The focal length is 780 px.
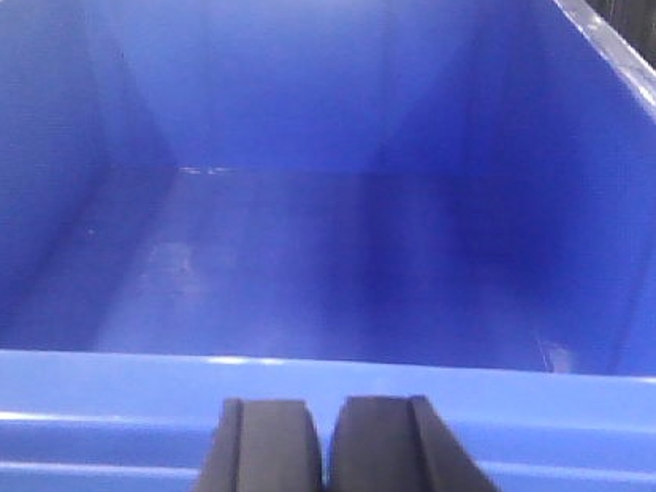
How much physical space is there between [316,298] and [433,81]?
21.1 cm

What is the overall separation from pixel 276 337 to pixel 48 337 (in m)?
0.13

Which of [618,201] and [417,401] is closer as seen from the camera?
[417,401]

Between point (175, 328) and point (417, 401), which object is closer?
point (417, 401)

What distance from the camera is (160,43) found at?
0.58 m

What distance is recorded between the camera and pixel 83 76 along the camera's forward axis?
22.32 inches

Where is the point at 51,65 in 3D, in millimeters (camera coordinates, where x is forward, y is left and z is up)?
(515, 181, 118)

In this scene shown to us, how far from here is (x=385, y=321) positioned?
458 millimetres

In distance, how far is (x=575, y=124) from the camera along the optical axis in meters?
0.41

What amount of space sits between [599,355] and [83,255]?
32.6 centimetres

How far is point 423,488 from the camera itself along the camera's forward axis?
0.09 meters

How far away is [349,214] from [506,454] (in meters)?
0.41

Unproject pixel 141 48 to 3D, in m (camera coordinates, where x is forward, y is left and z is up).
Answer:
(0.584, 0.138, 0.147)

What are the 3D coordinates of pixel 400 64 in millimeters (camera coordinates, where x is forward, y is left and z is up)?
(586, -54, 136)

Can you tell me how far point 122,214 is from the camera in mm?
562

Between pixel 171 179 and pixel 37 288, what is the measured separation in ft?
0.53

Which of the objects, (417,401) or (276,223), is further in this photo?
(276,223)

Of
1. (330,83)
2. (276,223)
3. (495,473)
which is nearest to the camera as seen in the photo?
(495,473)

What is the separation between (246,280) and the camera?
49.3 centimetres

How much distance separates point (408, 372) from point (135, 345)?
0.29 metres

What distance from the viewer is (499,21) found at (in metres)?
0.57

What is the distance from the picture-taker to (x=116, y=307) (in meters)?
0.47

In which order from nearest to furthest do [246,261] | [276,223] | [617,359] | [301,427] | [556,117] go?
1. [301,427]
2. [617,359]
3. [556,117]
4. [246,261]
5. [276,223]
